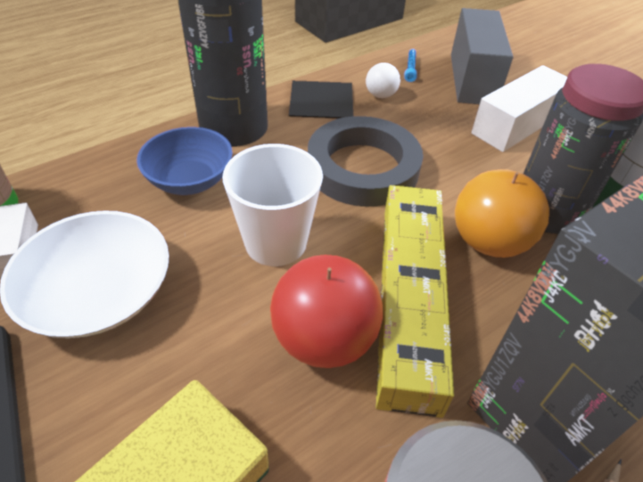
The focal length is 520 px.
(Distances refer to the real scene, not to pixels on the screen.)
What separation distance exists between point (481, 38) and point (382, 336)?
1.319ft

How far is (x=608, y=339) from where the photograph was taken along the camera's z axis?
240 millimetres

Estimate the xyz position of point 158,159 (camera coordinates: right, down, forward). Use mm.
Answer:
(-162, -81, 513)

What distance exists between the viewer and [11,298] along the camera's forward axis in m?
0.384

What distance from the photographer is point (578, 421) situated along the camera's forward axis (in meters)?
0.281

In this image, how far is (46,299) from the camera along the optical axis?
40.6 centimetres

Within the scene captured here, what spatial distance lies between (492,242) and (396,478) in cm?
24.5

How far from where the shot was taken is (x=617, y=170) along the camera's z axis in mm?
469

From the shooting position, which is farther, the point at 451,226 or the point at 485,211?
the point at 451,226

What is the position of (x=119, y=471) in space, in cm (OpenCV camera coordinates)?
(-11.4, 13.0, 29.5)

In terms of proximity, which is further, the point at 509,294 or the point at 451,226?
the point at 451,226

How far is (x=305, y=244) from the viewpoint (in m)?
0.448

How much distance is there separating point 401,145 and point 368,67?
19.8cm

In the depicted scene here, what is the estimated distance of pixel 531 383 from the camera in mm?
300

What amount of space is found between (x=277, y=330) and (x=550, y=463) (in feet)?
0.613

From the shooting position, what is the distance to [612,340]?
239mm

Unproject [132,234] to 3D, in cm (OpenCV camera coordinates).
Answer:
(-16.1, -0.5, 44.1)

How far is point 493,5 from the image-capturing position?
226.8 centimetres

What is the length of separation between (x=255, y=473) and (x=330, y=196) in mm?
268

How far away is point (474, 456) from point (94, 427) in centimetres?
24.8
